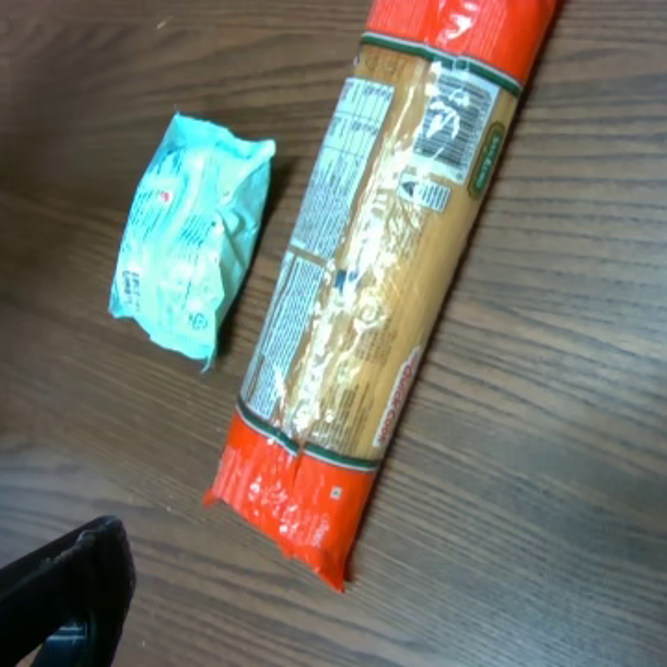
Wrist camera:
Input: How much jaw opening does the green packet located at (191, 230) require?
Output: 2.8 in
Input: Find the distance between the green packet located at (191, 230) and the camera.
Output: 12.5 in
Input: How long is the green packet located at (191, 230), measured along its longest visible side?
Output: 5.0 in
